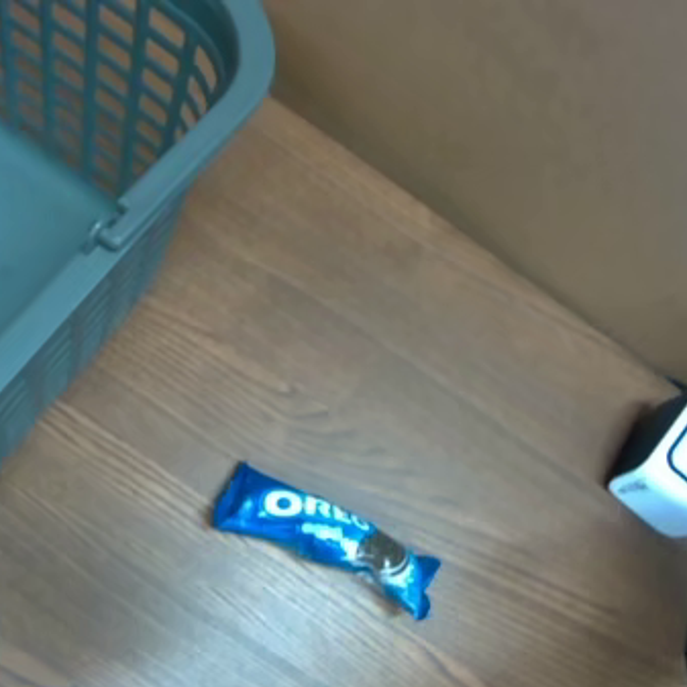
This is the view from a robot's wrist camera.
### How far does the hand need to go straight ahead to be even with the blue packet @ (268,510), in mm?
About 344 millimetres, forward only.

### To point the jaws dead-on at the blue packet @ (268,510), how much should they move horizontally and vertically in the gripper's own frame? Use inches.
Go 2.0 inches to the left and 9.9 inches down.

